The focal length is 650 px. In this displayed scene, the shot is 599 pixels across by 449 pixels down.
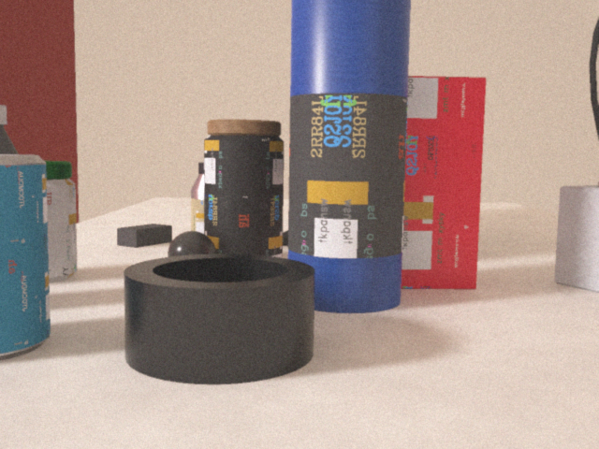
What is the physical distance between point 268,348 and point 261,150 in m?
0.326

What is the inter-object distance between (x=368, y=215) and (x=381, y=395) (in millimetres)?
172

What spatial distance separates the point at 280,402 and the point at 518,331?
7.77 inches

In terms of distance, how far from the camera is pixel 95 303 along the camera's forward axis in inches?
18.85

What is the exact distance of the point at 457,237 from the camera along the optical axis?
543mm

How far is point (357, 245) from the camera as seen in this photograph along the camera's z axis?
1.494ft

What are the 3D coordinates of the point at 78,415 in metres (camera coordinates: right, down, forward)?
(-0.095, 0.082, 0.278)

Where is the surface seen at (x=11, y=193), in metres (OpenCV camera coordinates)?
(-0.152, -0.017, 0.340)

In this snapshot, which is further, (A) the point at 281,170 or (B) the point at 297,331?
(A) the point at 281,170

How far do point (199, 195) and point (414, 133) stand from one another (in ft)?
0.921

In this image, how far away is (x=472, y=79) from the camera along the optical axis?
0.529m

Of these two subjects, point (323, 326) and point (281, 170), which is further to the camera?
point (281, 170)

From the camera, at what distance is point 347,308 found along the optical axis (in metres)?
0.460

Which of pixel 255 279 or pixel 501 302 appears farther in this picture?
pixel 501 302

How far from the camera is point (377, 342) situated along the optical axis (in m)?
0.391

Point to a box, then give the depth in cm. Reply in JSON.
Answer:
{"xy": [144, 235], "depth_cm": 75.8}

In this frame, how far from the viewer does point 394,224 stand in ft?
1.538

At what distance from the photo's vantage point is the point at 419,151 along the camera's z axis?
1.751 feet
